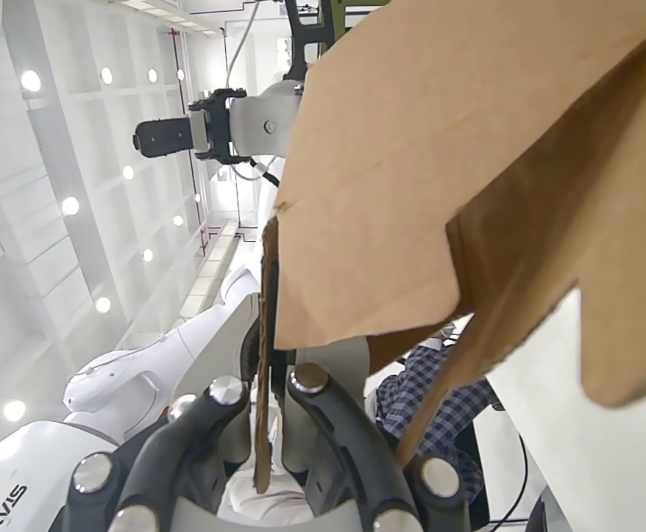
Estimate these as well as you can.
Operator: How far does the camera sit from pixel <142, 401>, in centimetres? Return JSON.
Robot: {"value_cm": 49.2}
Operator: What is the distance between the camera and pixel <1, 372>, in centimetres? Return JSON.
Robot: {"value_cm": 344.2}
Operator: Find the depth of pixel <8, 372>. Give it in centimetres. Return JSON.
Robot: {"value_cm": 345.7}
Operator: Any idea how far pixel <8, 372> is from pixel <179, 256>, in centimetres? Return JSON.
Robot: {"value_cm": 349.3}
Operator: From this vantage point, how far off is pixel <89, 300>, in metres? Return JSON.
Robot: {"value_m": 4.597}
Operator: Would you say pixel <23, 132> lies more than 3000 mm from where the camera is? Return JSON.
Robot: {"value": true}
